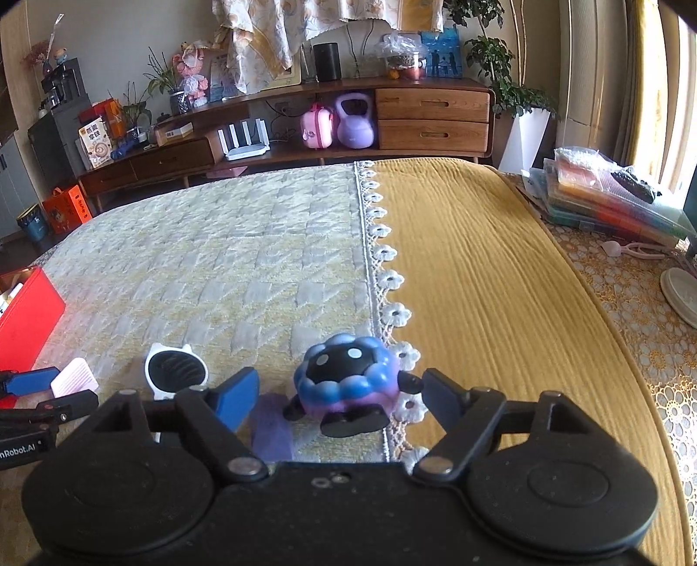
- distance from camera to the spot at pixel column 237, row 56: 1.211 metres
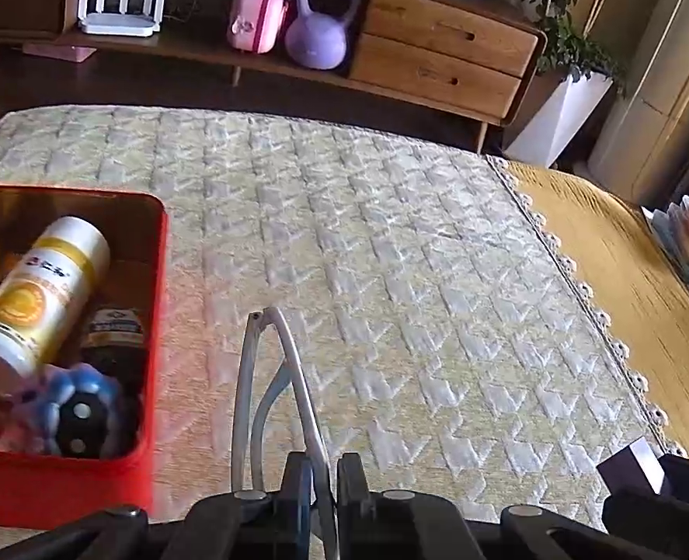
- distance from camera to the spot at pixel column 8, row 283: 0.259 metres
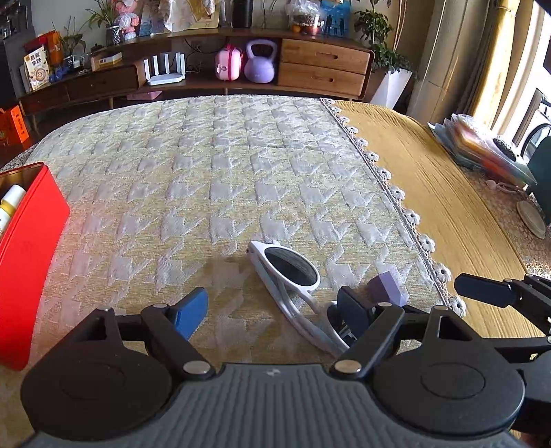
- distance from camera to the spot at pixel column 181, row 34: 1.080 metres
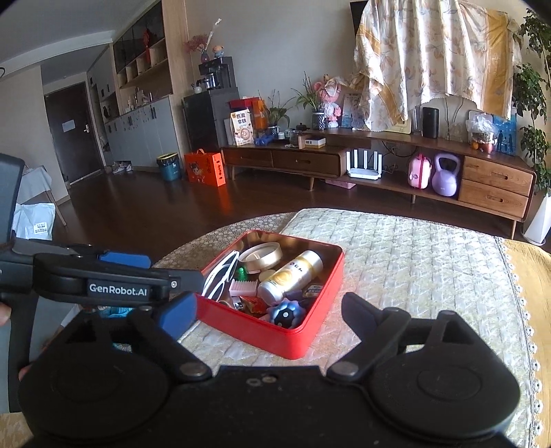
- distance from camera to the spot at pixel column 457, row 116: 1.256 metres
